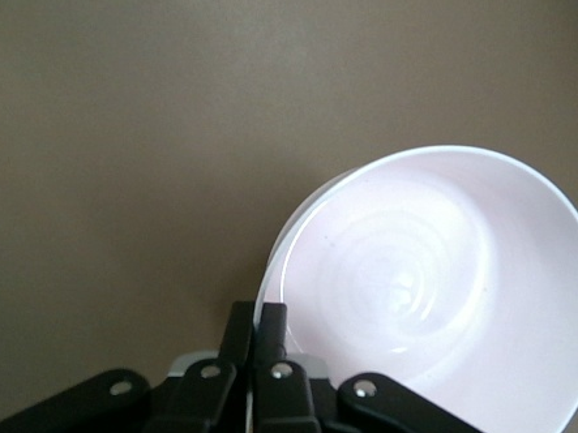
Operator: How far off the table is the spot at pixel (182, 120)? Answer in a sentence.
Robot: The spot at pixel (182, 120) is 0.0 centimetres above the table.
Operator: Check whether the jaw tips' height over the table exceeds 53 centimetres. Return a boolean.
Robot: false
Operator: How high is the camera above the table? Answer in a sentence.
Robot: The lens's height over the table is 37.6 centimetres.
